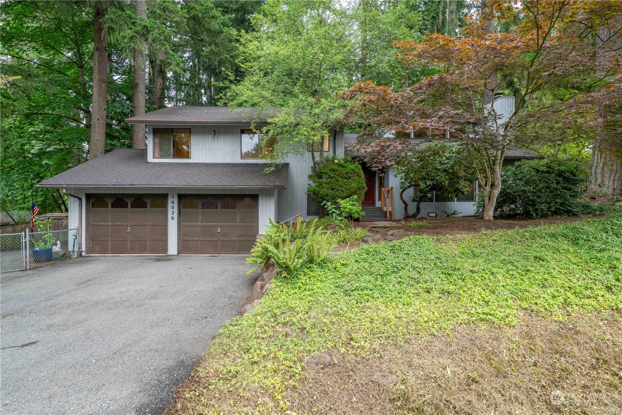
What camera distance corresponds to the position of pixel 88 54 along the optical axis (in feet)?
46.1

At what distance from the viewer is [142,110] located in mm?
13055

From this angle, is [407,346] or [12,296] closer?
[407,346]

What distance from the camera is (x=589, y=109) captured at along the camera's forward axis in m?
5.74

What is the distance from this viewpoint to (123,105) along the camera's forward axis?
45.7 ft

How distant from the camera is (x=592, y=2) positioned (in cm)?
522

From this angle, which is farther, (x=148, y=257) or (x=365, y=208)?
(x=365, y=208)

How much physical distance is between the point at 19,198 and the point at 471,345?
2013 cm

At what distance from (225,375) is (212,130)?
31.4ft

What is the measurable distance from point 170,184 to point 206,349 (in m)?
6.67

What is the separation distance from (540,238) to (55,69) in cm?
1971

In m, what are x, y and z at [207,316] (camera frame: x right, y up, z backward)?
(-1.66, -1.74, -4.61)

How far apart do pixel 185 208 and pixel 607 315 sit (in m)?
10.1

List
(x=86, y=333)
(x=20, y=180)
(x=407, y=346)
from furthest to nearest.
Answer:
(x=20, y=180), (x=86, y=333), (x=407, y=346)

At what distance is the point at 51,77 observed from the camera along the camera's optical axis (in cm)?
1323

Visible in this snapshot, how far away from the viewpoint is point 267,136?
9.66m

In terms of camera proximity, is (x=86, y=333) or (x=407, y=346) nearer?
(x=407, y=346)

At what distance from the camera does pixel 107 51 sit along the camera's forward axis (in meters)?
11.8

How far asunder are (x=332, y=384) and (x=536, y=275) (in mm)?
3410

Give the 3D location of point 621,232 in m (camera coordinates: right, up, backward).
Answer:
(5.79, -0.47, -5.36)

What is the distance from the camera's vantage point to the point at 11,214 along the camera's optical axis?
60.2 feet

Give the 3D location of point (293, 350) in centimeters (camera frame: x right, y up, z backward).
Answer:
(-18, -145, -292)

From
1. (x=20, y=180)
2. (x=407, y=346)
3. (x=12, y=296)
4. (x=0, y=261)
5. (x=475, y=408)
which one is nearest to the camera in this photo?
(x=475, y=408)
